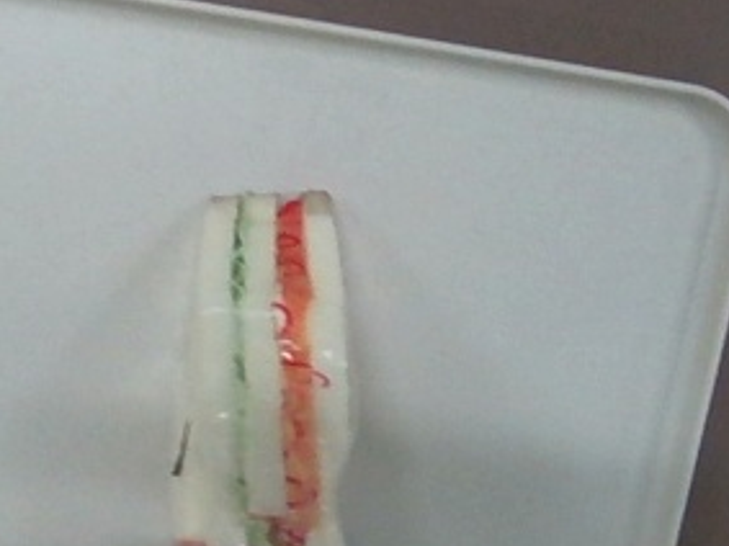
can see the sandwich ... true
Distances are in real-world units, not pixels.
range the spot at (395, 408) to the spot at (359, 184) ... 8.9 cm
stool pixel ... not in this picture
